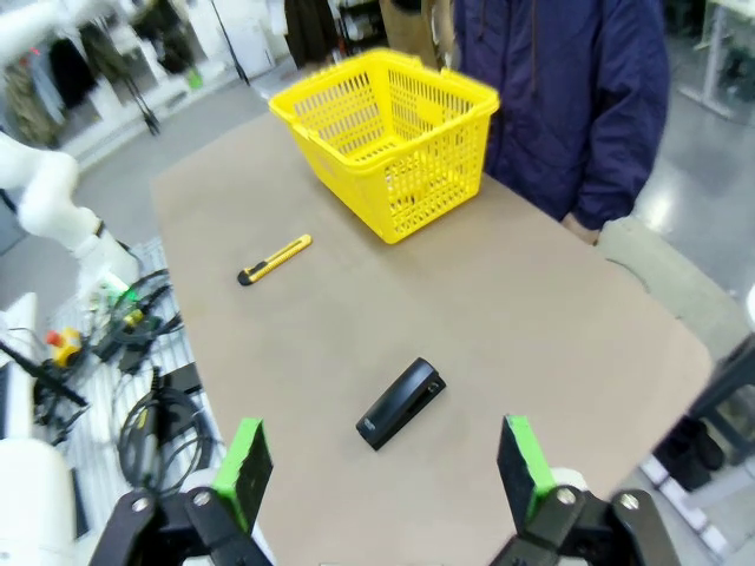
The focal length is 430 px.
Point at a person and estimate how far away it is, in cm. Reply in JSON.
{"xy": [555, 96], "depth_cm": 65.2}
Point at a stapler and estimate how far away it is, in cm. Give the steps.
Pixel: (401, 405)
Edges: (364, 439), (434, 369)
Size in the image = √((434 - 364)² + (439 - 369)²) = 99 px
Physical size ≈ 11.4 cm
Distance = focal length × physical size / size in the image = 430 × 11.4 / 99 = 49.5 cm
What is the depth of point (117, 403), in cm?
78.4
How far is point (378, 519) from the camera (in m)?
0.43
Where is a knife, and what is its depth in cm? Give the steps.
Pixel: (274, 258)
Edges: (238, 282), (312, 239)
Size in the image = √((312 - 238)² + (282 - 239)²) = 86 px
Physical size ≈ 14.6 cm
Distance = focal length × physical size / size in the image = 430 × 14.6 / 86 = 73.0 cm
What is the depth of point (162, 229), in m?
0.88
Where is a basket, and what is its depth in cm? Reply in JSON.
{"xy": [389, 135], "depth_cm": 86.2}
